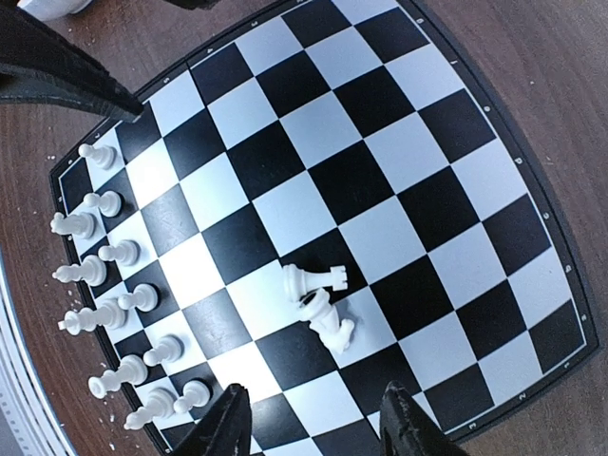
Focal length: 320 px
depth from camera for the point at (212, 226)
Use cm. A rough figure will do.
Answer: 16 centimeters
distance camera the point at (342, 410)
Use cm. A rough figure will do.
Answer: 15 centimeters
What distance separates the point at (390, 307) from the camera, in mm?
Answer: 147 millimeters
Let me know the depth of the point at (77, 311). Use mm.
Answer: 198 millimeters
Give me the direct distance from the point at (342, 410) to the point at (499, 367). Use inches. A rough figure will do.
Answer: 3 inches
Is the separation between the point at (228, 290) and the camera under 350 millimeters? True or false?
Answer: true
